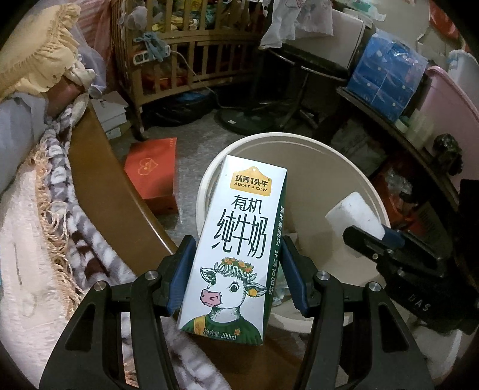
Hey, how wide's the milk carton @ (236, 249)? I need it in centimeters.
Approximately 4.6 cm.
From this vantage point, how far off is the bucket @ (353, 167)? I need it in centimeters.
Approximately 25.2 cm.
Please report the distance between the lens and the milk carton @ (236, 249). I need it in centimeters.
It's about 9.8 cm away.
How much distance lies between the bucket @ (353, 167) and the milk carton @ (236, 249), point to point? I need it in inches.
Around 10.0 in.
